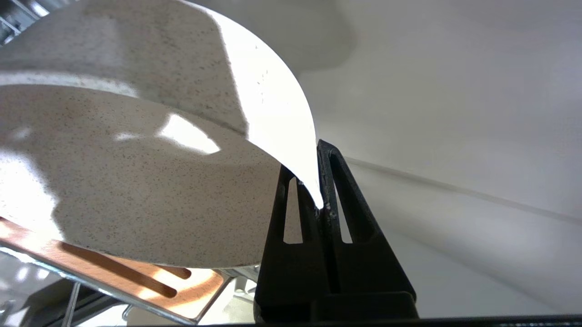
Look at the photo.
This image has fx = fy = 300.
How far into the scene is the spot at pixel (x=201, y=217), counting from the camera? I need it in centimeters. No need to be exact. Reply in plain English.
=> Along the camera's viewing axis, the spot at pixel (x=201, y=217) is 17 centimeters out.
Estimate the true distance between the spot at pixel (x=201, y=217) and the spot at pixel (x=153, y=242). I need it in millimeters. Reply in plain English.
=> The straight-line distance between the spot at pixel (x=201, y=217) and the spot at pixel (x=153, y=242) is 28 millimeters.
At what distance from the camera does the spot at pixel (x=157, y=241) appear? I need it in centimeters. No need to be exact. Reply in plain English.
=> From the lens, the spot at pixel (x=157, y=241) is about 16 centimeters away.
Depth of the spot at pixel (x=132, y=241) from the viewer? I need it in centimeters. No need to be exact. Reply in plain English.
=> The distance between the lens and the spot at pixel (x=132, y=241) is 16 centimeters.
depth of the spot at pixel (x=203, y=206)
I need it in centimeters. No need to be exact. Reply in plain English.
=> The depth of the spot at pixel (x=203, y=206) is 17 centimeters.
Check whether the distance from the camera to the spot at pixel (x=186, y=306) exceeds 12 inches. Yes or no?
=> No
